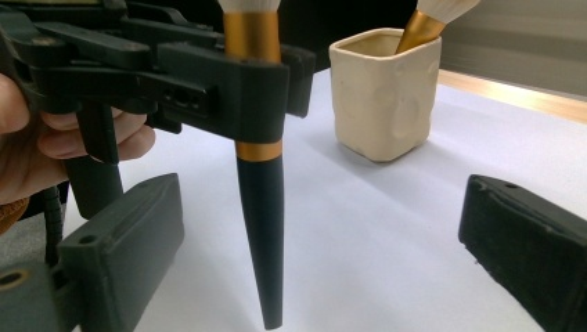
**Going from the bottom of the image toward the top, which do you get to later: the cream square cup or the gold ferrule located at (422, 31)?**
The gold ferrule

**After a pan to centre the cream square cup that stops halfway, on which side of centre does the cream square cup remain, left or right?**
Right

